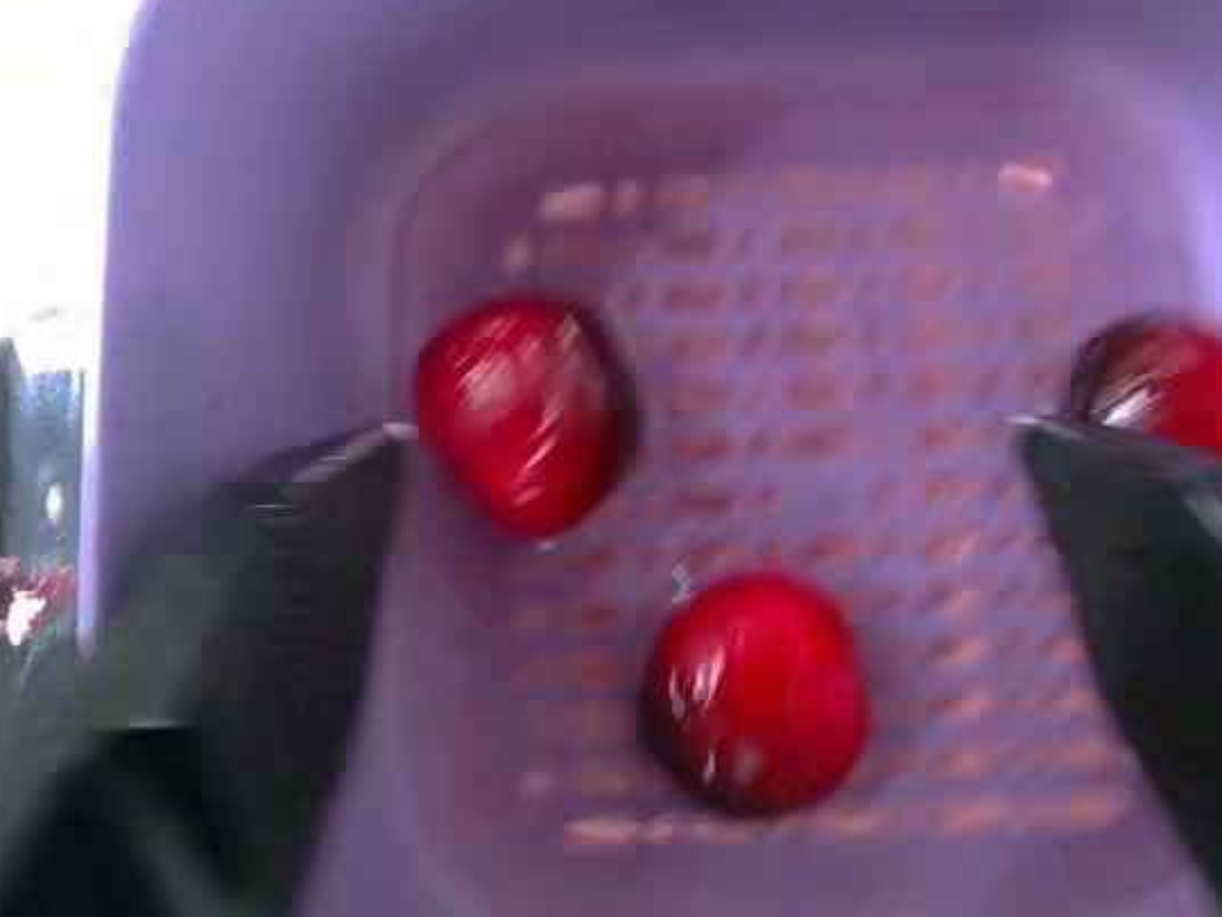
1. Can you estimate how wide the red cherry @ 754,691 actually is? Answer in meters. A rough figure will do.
around 0.03 m
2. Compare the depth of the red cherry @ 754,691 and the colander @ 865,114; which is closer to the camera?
the red cherry
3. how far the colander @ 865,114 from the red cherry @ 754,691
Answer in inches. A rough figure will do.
around 3 in
